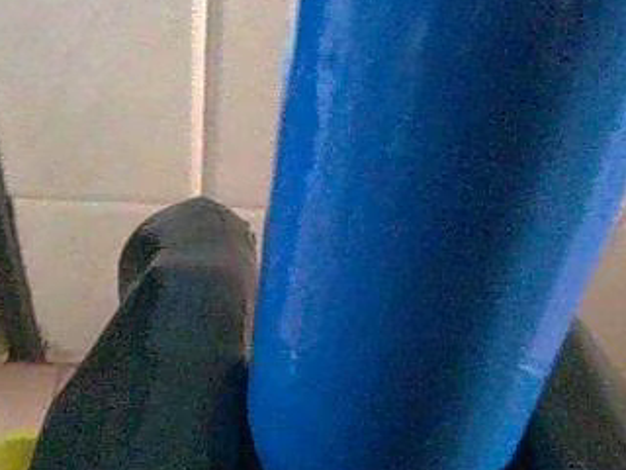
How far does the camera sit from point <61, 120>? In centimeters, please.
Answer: 59.5 centimeters
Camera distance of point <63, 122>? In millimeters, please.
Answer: 595 millimeters
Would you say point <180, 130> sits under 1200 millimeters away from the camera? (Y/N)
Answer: Y
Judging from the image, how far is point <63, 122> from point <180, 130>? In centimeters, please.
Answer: 9.1 centimeters
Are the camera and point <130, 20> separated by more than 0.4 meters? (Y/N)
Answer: Y
